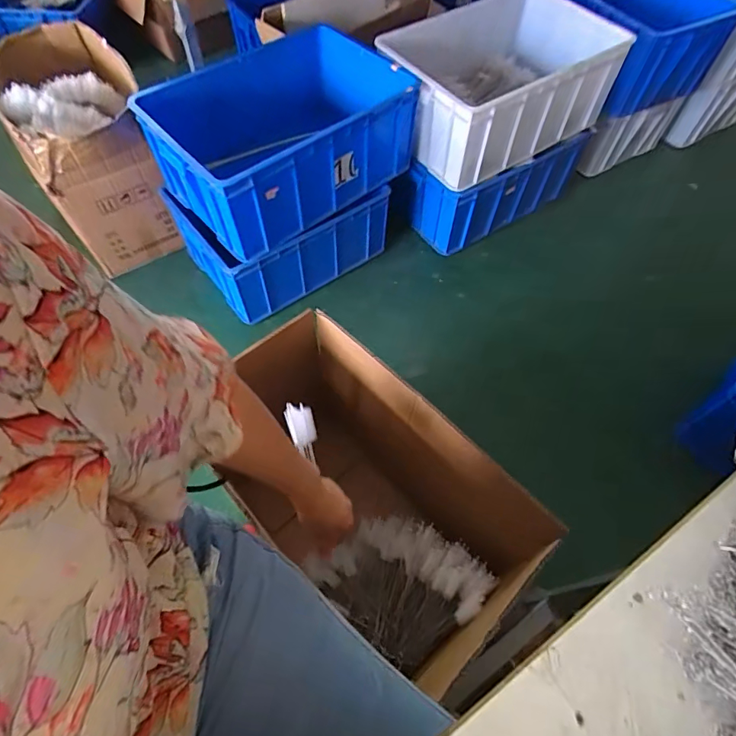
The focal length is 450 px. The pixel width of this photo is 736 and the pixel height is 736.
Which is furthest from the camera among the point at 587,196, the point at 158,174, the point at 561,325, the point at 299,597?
the point at 587,196

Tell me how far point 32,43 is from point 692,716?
1.851 m

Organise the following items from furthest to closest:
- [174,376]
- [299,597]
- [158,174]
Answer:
[158,174], [299,597], [174,376]

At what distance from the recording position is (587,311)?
1433 mm

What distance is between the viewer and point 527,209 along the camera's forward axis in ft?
4.951

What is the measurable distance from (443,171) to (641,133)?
800 mm

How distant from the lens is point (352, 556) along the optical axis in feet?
3.095

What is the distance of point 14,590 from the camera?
16.5cm

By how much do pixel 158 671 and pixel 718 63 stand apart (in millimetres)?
2001

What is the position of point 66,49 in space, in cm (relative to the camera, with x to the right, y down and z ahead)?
(-84.9, -89.8, 128.0)

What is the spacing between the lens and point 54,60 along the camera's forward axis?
1281 mm

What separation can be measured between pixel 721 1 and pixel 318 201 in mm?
1112

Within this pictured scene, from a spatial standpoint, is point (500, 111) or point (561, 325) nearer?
point (500, 111)

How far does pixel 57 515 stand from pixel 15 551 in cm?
1.8

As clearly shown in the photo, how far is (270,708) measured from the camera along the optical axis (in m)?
0.372

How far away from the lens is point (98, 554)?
194 millimetres

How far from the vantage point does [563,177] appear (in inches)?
56.83

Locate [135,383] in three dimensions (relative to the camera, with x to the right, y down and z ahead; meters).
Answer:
(-0.125, 0.008, 0.243)

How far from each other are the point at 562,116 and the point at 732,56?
2.135 feet

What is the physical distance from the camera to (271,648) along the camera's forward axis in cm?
39.3

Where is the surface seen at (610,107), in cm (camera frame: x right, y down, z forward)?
(72.5, -77.9, 135.7)

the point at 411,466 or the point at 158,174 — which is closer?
the point at 411,466

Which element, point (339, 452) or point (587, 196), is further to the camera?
point (587, 196)
